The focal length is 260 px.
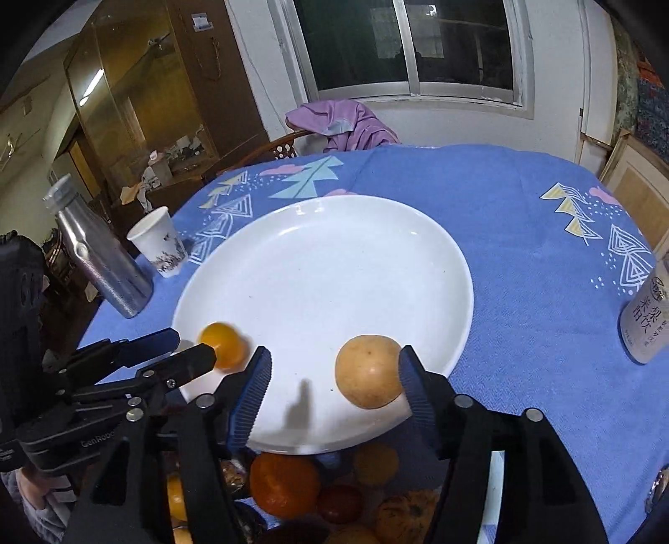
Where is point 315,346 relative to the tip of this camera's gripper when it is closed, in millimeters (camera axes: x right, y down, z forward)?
(-17, 10, 63)

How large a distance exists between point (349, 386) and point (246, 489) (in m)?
0.100

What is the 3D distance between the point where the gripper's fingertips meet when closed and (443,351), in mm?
66

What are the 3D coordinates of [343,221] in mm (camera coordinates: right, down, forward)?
(8, -69, 271)

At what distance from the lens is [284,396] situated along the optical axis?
16.9 cm

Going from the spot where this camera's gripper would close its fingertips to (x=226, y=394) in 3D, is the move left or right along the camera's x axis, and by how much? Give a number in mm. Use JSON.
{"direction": "left", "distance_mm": 40}

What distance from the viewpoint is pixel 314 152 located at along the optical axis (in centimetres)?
118.0

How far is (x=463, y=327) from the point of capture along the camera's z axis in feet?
0.471

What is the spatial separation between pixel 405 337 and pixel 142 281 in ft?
1.109

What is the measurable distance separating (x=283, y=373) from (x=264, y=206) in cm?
27.5

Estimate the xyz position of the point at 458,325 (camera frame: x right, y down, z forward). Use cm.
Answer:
(7.7, 2.6, 14.9)

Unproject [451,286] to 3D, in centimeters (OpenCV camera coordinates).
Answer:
(8.5, 0.0, 17.8)

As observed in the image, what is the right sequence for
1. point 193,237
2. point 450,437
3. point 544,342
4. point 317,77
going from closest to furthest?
point 450,437
point 544,342
point 193,237
point 317,77

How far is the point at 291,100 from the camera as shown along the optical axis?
1.050 metres

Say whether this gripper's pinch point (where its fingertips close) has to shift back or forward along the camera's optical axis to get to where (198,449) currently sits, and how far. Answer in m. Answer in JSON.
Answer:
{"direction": "back", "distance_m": 0.076}

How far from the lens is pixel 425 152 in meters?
0.390

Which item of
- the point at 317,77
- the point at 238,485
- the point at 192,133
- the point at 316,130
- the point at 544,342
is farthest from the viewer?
the point at 192,133

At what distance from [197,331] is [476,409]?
0.224 meters

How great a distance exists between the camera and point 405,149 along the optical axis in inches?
16.18

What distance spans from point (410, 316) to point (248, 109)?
1.345 meters

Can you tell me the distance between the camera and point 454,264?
7.22 inches

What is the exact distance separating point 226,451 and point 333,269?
196 millimetres

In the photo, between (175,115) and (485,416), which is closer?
(485,416)

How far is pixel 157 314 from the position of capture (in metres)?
0.270

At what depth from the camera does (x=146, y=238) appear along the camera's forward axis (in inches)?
10.32

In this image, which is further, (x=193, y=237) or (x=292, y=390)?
(x=193, y=237)

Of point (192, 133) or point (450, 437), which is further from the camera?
point (192, 133)
